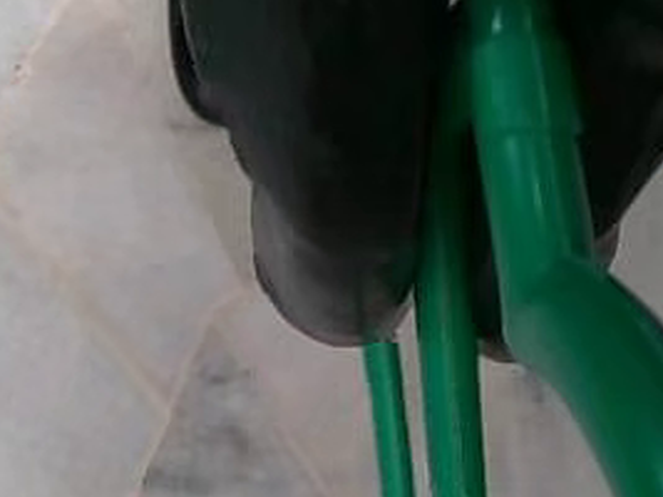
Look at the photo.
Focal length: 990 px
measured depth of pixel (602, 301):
6.3 cm
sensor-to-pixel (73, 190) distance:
63.4 cm
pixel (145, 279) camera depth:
63.9 cm
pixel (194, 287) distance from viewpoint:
64.3 cm
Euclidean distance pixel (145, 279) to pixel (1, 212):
9.9 cm
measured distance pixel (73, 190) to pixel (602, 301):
60.0 cm
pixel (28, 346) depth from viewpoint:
63.3 cm
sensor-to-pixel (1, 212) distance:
63.0 cm
